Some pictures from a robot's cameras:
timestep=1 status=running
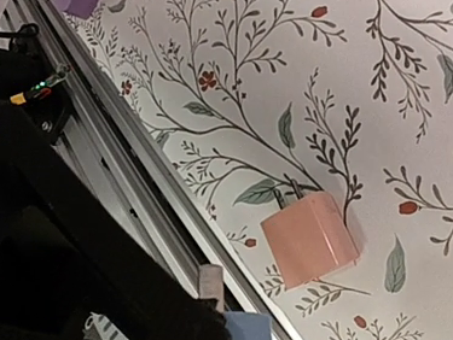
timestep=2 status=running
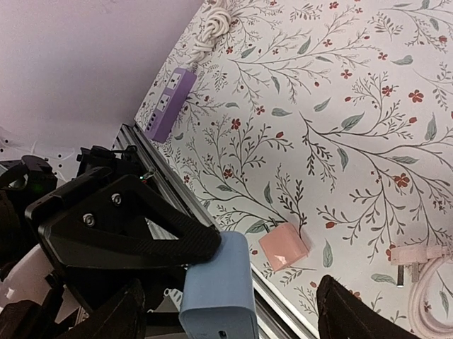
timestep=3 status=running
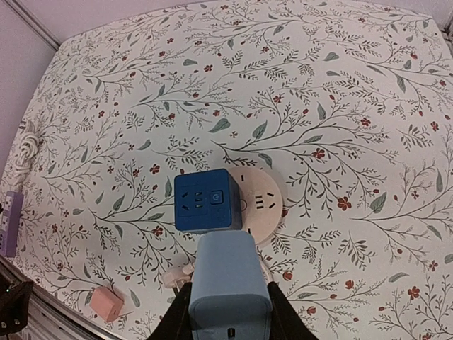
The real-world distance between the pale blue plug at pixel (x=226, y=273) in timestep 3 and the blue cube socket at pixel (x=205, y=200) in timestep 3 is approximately 6.3 in.
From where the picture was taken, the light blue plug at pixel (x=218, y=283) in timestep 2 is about 3.1 in away.
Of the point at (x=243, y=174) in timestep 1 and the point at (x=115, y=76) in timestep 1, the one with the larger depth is the point at (x=115, y=76) in timestep 1.
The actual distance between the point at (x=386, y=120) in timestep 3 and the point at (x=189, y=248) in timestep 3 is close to 13.4 in.
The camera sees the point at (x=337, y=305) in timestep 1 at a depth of 8.9 in.
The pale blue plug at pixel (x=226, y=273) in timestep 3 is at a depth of 3.0 in.
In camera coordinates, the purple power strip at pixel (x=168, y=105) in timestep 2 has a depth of 18.0 in.
